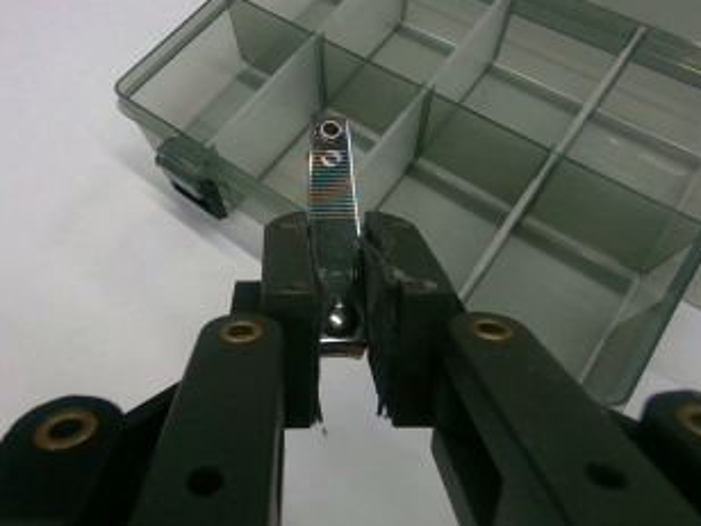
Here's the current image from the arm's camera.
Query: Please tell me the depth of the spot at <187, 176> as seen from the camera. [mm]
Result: 173 mm
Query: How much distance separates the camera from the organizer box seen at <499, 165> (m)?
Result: 0.184 m
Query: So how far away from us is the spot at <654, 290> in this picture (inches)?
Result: 6.5 in
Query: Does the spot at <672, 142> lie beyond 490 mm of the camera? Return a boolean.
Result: false
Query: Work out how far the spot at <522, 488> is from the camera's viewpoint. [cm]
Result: 5.3 cm
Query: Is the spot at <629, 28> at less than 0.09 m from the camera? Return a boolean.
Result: false
